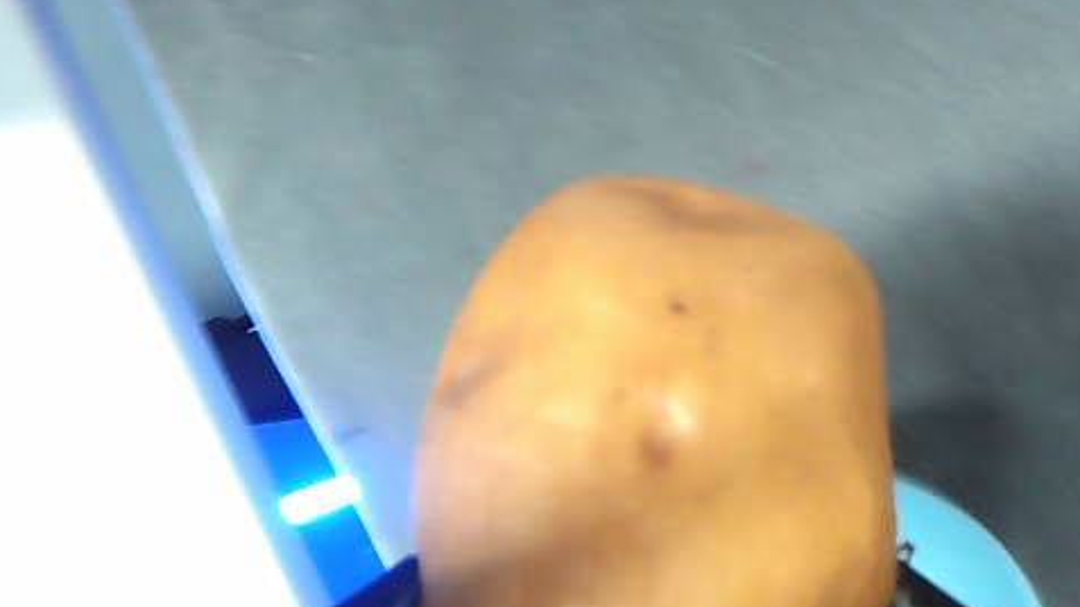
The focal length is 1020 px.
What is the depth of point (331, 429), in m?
0.304
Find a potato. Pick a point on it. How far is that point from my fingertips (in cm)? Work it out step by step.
Where the fingertips would meet: pixel (660, 580), depth ≈ 13.4 cm
Potato: pixel (655, 483), depth ≈ 10.9 cm
Forward = object depth - fingertip depth = 10.9 - 13.4 = -2.5 cm
Right of the fingertips ≈ 0.0 cm
Down from the fingertips ≈ -1.5 cm
Total distance = sqrt(forward^2 + right^2 + down^2) = sqrt((-2.5)^2 + 0.0^2 + (-1.5)^2) = 2.9 cm
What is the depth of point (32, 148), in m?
0.294
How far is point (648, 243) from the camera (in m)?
0.120
